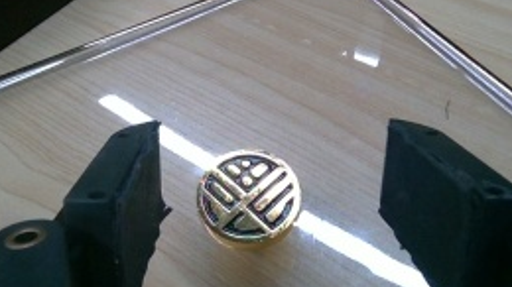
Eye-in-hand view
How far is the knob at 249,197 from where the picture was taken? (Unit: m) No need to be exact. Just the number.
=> 0.13
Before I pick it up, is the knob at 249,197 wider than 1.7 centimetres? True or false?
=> True.
